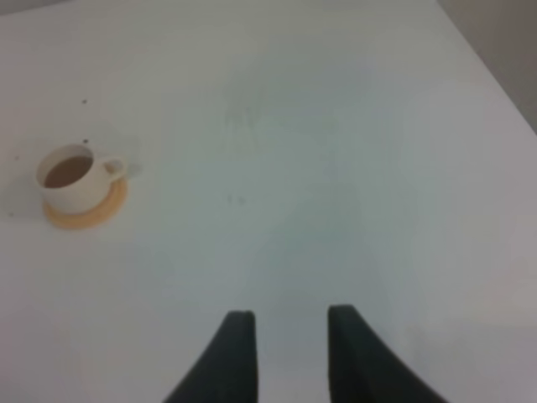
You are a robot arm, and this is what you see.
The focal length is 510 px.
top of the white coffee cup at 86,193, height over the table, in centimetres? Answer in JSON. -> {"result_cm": 4.2}
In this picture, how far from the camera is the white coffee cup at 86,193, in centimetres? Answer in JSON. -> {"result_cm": 45.4}
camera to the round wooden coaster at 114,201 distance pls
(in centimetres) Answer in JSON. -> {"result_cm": 48.0}
